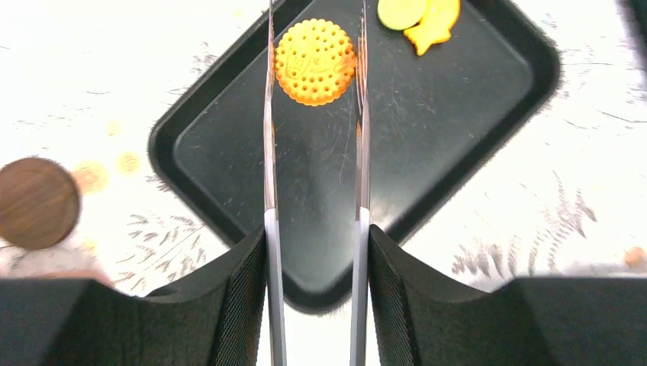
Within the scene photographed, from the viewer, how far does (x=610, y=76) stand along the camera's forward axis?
12.66 inches

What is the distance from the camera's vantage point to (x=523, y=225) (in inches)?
12.80

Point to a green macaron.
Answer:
(400, 11)

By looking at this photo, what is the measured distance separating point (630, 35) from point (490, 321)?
42.4 centimetres

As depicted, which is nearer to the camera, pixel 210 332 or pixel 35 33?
pixel 210 332

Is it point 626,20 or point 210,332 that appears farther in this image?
point 626,20

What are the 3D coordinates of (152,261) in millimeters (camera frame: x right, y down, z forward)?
(-173, 75, 326)

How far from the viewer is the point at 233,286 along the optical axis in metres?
0.08

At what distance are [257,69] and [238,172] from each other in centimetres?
10.3

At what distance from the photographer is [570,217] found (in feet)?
1.07

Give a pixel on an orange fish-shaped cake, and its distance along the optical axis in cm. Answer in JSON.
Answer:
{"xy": [436, 21], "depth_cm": 30.4}

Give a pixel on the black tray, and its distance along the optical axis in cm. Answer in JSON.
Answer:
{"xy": [458, 99], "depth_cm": 32.1}

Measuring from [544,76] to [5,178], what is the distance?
527mm

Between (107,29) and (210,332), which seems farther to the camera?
(107,29)

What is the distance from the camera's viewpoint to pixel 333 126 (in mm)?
322

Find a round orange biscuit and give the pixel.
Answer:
(315,61)

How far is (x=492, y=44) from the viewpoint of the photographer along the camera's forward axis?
1.050ft

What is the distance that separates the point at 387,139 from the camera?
1.058ft

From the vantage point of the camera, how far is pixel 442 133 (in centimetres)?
32.2

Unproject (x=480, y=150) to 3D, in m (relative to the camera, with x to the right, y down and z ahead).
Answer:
(0.147, -0.034, 0.311)
